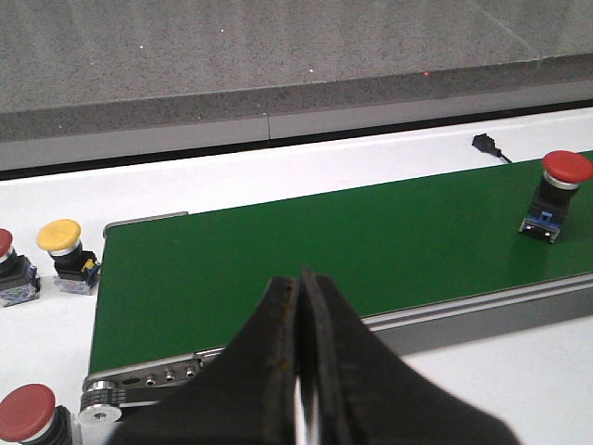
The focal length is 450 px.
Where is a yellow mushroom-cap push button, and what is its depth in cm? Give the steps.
Position in the image: (77, 266)
Edges: (52, 223), (87, 294)
Apparent size = √((87 − 52)² + (294 − 223)²) = 79 px
True size ≈ 8.0 cm
Distance from the camera = focal length × true size / apparent size = 450 × 8.0 / 79 = 45.6 cm
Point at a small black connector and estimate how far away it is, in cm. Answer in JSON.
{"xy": [483, 143], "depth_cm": 61.4}
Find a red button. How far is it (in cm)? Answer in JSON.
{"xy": [571, 167], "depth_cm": 36.5}
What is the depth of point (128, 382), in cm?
32.5
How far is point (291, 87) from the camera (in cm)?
57.9
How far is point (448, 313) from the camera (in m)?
0.372
